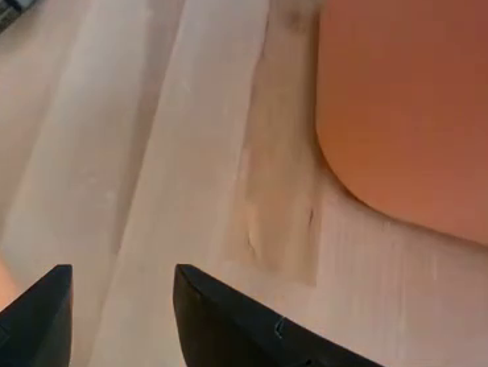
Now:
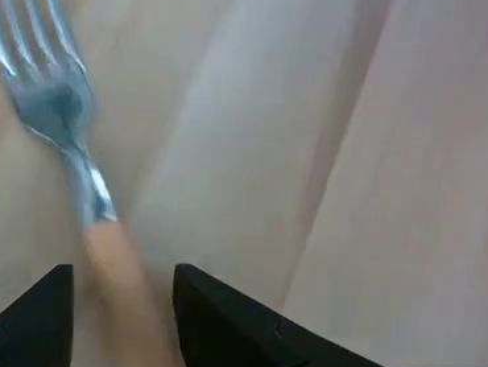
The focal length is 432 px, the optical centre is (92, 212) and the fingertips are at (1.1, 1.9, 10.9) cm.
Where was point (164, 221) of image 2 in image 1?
[20, 252]
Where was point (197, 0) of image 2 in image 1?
[33, 89]
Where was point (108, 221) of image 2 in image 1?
out of view
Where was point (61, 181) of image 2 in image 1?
out of view
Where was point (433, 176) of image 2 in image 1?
[196, 202]
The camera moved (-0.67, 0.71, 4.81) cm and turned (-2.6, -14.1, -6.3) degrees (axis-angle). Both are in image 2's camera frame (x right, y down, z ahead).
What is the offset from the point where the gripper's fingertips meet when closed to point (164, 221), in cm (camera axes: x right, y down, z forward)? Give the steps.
In image 1: (20, 252)
Lens distortion: small
Corrected for the turn = (20, 252) rotated by (2.6, 14.1, 6.3) degrees = (124, 230)
Shift in x = 124 - 164 = -40 px
Pixels from centre = 124 - 92 = 32 px
Depth = (focal length * move right - pixels from centre * move ahead) / shift = (432 * (-0.67) - 32 * 4.81) / (-40) = (-289.44 - 153.92) / (-40) = -443.36 / (-40) = 11.1 cm
Right of the camera = (x - centre x) * depth / focal length = (164 - 92) * 11.1 / 432 = 1.8 cm
Down from the camera = (y - centre y) * depth / focal length = (221 - 212) * 11.1 / 432 = 0.2 cm
Offset = (right, down, depth) - fingertips = (1.8, 0.2, 11.1) - (1.1, 1.9, 10.9) = (0.7, -1.7, 0.2) cm
Between the fingers? maybe
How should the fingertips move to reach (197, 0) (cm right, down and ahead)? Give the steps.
In image 1: (33, 89)
Lens distortion: small
Corrected for the turn = (33, 89) rotated by (2.6, 14.1, 6.3) degrees = (155, 67)
Shift in y = 67 - 0 = 67 px
Pixels from centre = 67 - 212 = -145 px
Depth = (focal length * move down - pixels from centre * move ahead) / shift = (432 * 0.71 - (-145) * 4.81) / 67 = (306.72 - (-697.45)) / 67 = 1004.17 / 67 = 15.0 cm
Right of the camera = (x - centre x) * depth / focal length = (197 - 92) * 15.0 / 432 = 3.6 cm
Down from the camera = (y - centre y) * depth / focal length = (0 - 212) * 15.0 / 432 = -7.4 cm
Offset = (right, down, depth) - fingertips = (3.6, -7.4, 15.0) - (1.1, 1.9, 10.9) = (2.5, -9.3, 4.1) cm
Between the fingers? no
